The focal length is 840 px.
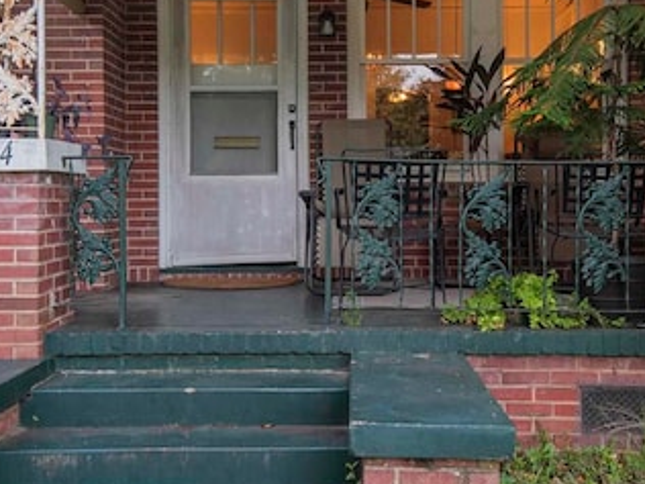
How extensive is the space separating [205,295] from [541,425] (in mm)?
2271

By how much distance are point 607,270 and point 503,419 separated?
144 centimetres

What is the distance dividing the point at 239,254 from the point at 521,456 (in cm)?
313

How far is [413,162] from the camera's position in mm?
4139

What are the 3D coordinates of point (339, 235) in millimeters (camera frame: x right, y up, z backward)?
(117, 43, -5635)

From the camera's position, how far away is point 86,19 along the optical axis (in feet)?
18.1

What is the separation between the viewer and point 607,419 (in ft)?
12.3

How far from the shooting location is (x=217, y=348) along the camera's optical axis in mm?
3790

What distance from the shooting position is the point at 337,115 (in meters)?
6.14

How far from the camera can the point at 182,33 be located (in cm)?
617

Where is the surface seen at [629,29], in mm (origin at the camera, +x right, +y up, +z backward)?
(1540, 1065, -4183)

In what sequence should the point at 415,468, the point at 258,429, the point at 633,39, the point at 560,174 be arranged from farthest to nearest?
the point at 560,174, the point at 633,39, the point at 258,429, the point at 415,468

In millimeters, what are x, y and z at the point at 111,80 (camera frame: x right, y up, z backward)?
(-1441, 1103, -5724)

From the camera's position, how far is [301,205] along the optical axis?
6.21 metres

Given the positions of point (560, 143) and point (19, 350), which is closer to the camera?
point (19, 350)

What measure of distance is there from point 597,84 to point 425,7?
2173 millimetres

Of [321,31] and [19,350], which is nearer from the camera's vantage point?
[19,350]

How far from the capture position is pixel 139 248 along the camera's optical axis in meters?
6.08

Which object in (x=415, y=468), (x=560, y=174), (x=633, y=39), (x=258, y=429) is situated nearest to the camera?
(x=415, y=468)

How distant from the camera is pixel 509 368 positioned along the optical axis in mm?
3765

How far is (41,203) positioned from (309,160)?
2.73 m

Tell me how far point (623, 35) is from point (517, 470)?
2.26 meters
